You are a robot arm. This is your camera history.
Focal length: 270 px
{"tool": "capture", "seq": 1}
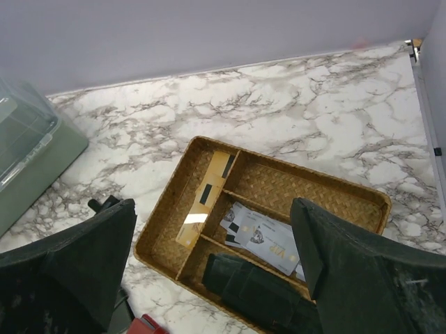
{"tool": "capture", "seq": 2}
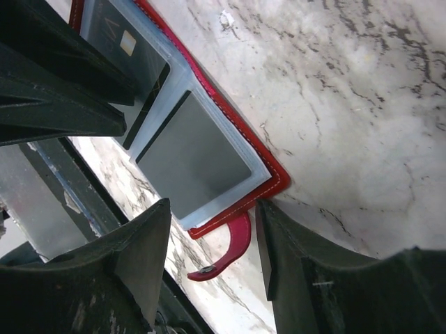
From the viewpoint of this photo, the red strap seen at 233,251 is 15.6 centimetres away.
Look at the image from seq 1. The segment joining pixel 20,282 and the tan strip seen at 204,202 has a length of 46.3 centimetres.
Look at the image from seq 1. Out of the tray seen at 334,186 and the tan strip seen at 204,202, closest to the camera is the tray.
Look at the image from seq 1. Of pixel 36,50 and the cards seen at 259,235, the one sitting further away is pixel 36,50.
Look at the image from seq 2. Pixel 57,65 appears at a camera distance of 13.5 centimetres.
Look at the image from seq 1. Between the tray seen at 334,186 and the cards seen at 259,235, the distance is 15.1 centimetres.
